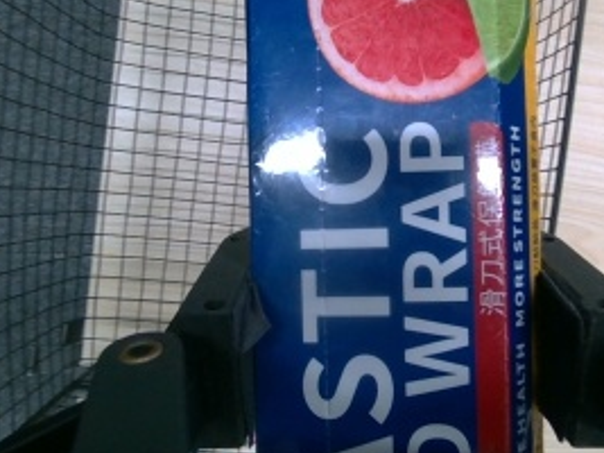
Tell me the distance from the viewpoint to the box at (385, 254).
The z-distance from the camera to the box at (385, 254) is 8.0cm.

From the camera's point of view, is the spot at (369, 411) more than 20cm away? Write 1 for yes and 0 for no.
0

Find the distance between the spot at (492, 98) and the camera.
The spot at (492, 98) sits 7.8cm from the camera.

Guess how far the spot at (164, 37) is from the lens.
The depth at the spot at (164, 37) is 34.0cm.

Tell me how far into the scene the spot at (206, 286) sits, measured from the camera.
Seen from the camera, the spot at (206, 286) lies at a depth of 8.2cm.

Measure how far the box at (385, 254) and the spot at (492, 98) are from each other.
The estimated distance from the spot at (492, 98) to the box at (385, 254) is 3.1cm.

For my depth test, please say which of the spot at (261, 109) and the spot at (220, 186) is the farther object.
Of the pair the spot at (261, 109) and the spot at (220, 186), the one farther out is the spot at (220, 186).

